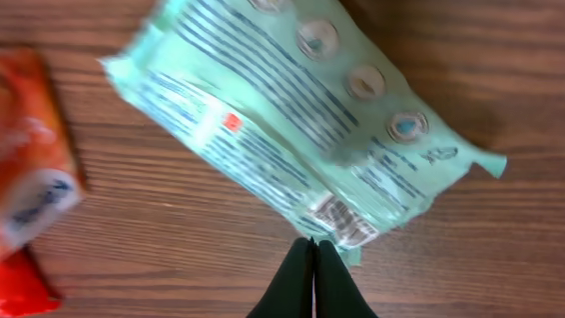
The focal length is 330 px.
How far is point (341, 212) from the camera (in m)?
0.126
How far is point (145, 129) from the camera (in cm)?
14.3
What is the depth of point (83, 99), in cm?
14.0
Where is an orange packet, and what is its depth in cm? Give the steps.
Location: (41, 187)
Opposite edges: (41, 61), (41, 231)
Size in the image = 231 - 61 = 170 px
Real size ~ 7.3 cm
Depth = focal length * real size / size in the image = 330 * 7.3 / 170 = 14.2 cm
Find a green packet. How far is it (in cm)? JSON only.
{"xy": [362, 153], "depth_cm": 11.6}
